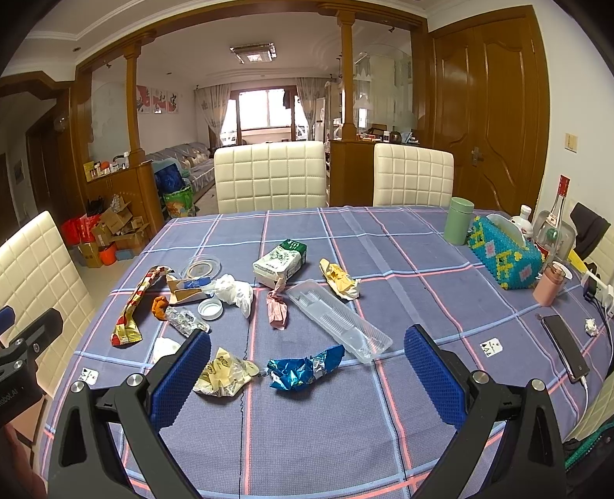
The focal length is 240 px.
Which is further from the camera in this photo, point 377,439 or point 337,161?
point 337,161

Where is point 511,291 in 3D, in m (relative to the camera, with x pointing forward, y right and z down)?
(0.358, 0.429, 0.081)

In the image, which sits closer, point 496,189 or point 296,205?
point 296,205

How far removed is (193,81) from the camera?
13.153 feet

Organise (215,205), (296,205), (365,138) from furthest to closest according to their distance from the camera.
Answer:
(215,205)
(365,138)
(296,205)

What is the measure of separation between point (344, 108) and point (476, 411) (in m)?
2.216

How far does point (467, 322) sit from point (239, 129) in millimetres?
6154

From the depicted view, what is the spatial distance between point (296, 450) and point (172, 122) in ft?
17.160

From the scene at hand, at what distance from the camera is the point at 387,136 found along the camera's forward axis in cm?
201.9

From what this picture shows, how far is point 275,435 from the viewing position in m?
0.188

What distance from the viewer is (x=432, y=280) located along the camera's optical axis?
0.410 m

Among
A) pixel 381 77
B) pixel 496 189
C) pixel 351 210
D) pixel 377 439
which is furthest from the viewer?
pixel 381 77

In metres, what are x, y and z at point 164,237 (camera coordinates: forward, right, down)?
(0.583, -0.395, -0.038)

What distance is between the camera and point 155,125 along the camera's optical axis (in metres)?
3.121

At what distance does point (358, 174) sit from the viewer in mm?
2042

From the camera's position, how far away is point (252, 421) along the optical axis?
0.200 meters

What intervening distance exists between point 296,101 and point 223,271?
593.3 cm

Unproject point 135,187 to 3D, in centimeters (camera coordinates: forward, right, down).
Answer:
(185.2, -167.0, -63.2)

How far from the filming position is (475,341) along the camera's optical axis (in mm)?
274

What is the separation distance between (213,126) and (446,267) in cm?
617.3

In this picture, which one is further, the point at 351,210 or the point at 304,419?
the point at 351,210

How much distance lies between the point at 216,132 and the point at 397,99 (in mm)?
4610

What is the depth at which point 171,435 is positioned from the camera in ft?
0.553
